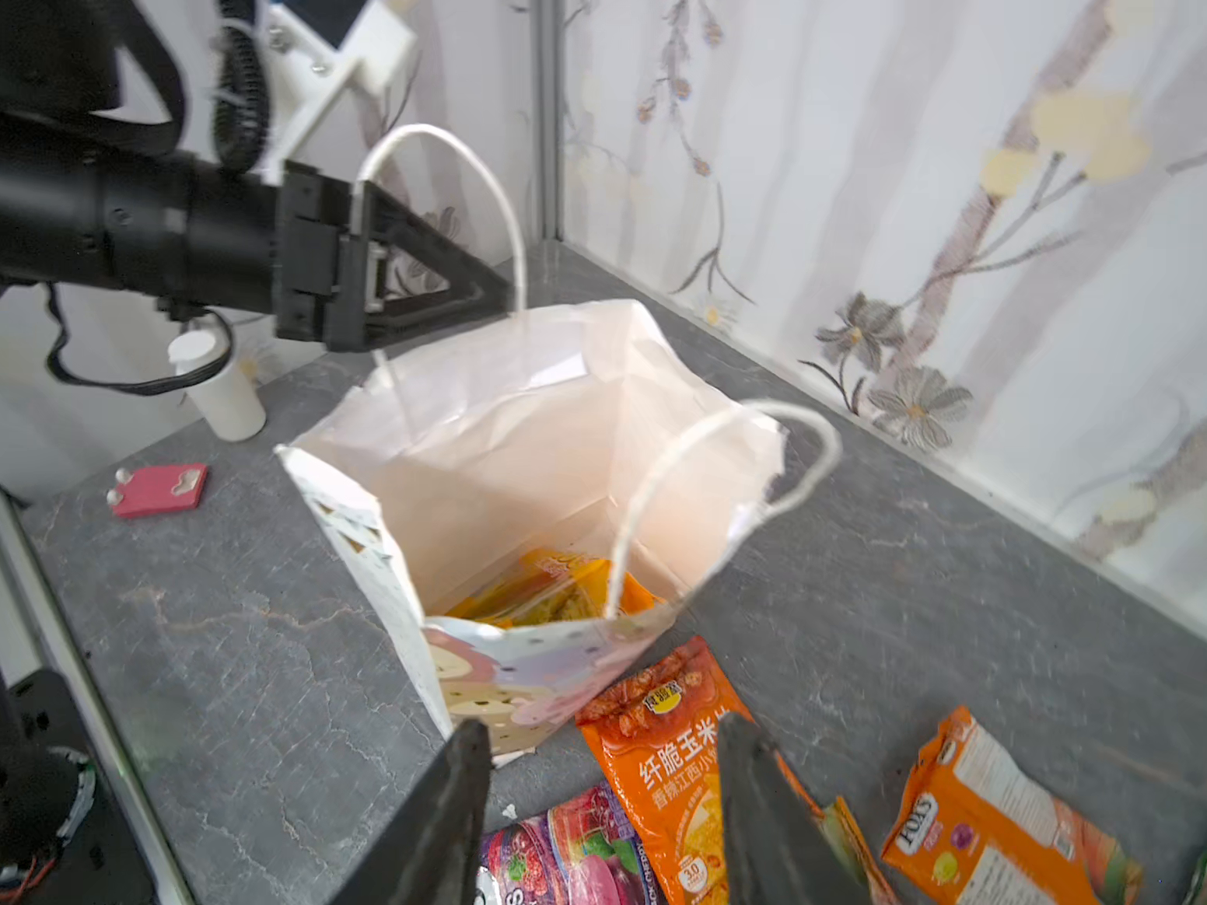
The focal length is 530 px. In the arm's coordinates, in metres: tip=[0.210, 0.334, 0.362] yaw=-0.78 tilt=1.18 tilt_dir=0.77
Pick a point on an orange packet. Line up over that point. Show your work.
Orange packet: pixel (675, 768)
Spot straight below the gripper: (573, 886)
Gap right in the image ≈ 0.072 m
Gap up in the image ≈ 0.063 m
Image right, in the arm's axes = (cos(yaw), sin(yaw)) = (cos(-0.78), sin(-0.78)) = (0.711, -0.703)
Image up, in the arm's axes = (-sin(yaw), cos(yaw)) = (0.703, 0.711)
Move = gap right · image right + gap up · image up = 0.072 · (0.711, -0.703) + 0.063 · (0.703, 0.711) = (0.095, -0.006) m
Goal = tip + move = (0.210, 0.334) + (0.095, -0.006) = (0.305, 0.328) m
Distance to move = √(0.095² + (-0.006)²) = 0.095 m
Lined up already (within 0.02 m)? 0.095 ≥ 0.02, so no
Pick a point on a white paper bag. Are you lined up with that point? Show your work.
White paper bag: pixel (521, 452)
Spot straight below the gripper: (573, 886)
Gap right in the image ≈ -0.042 m
Gap up in the image ≈ 0.213 m
Image right, in the arm's axes = (cos(yaw), sin(yaw)) = (cos(-0.78), sin(-0.78)) = (0.711, -0.703)
Image up, in the arm's axes = (-sin(yaw), cos(yaw)) = (0.703, 0.711)
Move = gap right · image right + gap up · image up = -0.042 · (0.711, -0.703) + 0.213 · (0.703, 0.711) = (0.120, 0.181) m
Goal = tip + move = (0.210, 0.334) + (0.120, 0.181) = (0.330, 0.515) m
Distance to move = √(0.120² + 0.181²) = 0.217 m
Lined up (within 0.02 m)? 0.217 ≥ 0.02, so no
